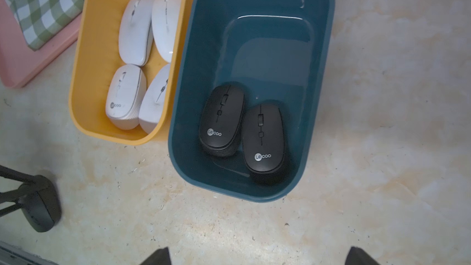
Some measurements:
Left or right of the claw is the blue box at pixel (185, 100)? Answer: left
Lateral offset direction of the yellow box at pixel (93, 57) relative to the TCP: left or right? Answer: left
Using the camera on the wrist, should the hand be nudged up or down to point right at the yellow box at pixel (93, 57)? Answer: up
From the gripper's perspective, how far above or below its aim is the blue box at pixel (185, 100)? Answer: 0.032 m up
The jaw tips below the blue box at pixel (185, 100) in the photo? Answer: yes
